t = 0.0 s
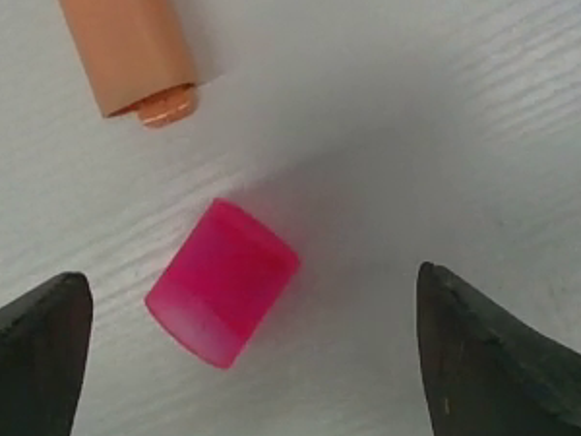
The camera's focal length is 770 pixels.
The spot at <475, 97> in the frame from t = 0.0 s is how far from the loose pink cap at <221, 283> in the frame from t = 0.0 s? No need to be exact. 71 mm
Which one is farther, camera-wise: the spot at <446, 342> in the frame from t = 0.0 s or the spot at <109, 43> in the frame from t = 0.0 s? The spot at <109, 43> in the frame from t = 0.0 s
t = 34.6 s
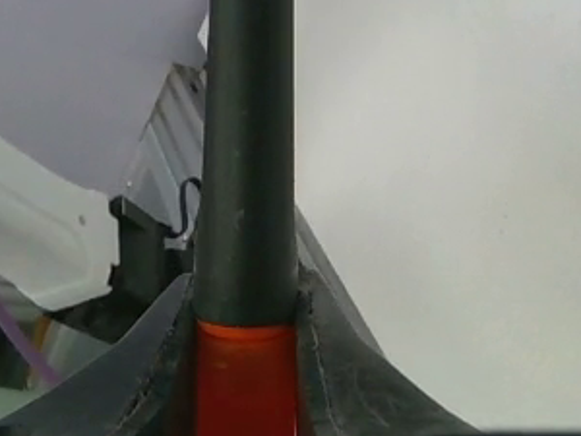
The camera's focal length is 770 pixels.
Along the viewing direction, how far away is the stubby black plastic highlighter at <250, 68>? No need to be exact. 118 mm
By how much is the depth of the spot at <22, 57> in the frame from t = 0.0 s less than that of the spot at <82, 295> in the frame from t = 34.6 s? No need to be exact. 271 mm
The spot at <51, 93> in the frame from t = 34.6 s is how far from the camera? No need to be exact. 738 mm
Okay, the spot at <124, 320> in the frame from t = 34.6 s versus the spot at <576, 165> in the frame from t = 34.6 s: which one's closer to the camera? The spot at <576, 165> in the frame from t = 34.6 s
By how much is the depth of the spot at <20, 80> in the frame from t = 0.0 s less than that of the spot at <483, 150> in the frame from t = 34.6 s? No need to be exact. 209 mm
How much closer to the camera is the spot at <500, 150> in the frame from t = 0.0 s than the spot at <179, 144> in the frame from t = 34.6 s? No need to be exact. 558 mm
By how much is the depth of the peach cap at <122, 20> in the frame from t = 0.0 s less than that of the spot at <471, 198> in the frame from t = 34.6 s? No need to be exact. 234 mm
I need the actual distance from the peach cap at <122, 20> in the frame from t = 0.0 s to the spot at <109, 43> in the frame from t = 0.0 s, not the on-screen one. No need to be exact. 6 mm
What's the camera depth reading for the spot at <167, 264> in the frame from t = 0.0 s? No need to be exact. 189 mm
